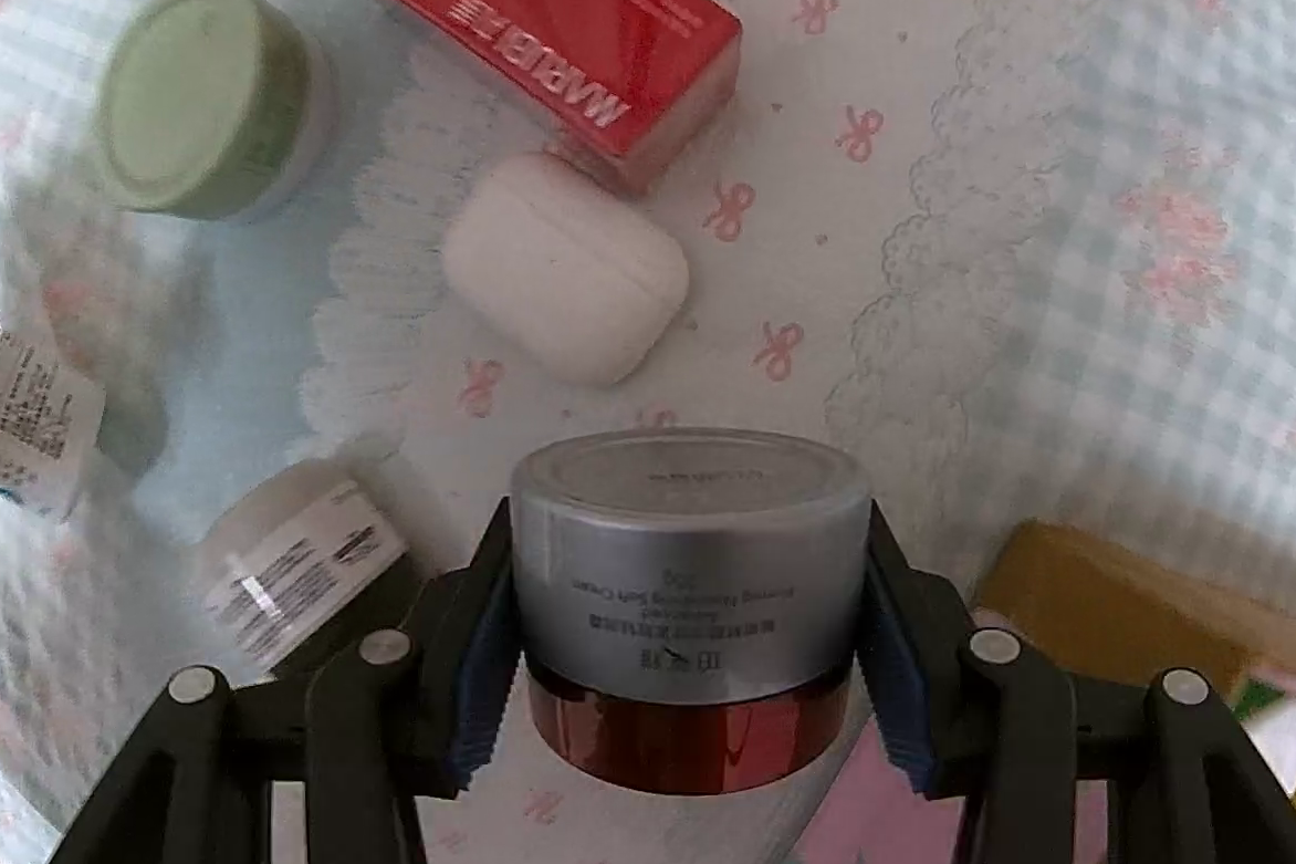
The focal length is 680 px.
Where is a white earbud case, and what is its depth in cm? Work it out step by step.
Pixel: (565, 269)
Endpoints: (467, 197), (658, 340)
Span in the image = √((658 − 467)² + (340 − 197)²) = 239 px
Real span ≈ 6.1 cm
Distance = focal length × real span ÷ span in the image = 680 × 6.1 ÷ 239 = 17.4 cm
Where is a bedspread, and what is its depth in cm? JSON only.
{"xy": [1179, 85], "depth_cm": 16.4}
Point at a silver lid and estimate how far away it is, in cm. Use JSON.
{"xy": [688, 562], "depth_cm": 8.0}
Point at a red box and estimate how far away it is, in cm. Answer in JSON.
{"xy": [539, 13], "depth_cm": 14.1}
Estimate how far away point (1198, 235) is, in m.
0.163
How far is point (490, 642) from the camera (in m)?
0.084
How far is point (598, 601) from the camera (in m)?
0.083
